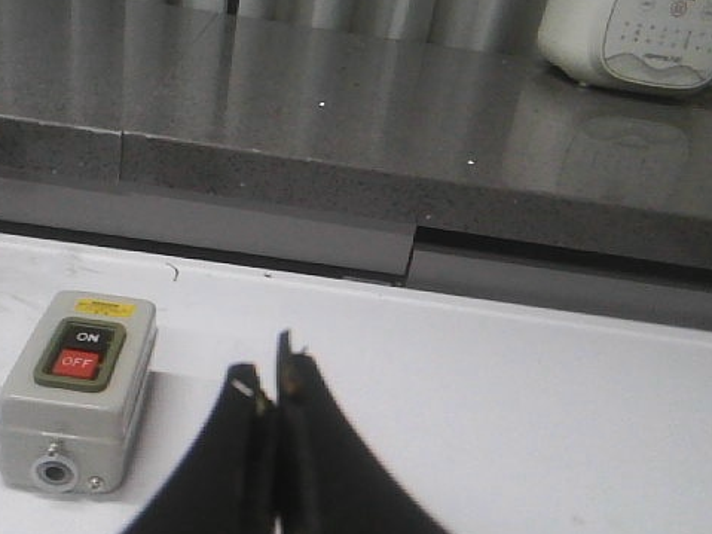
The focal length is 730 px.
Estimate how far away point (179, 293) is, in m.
0.511
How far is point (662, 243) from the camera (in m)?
0.525
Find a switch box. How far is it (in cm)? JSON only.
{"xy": [72, 393], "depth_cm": 32.3}
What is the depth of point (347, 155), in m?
0.538
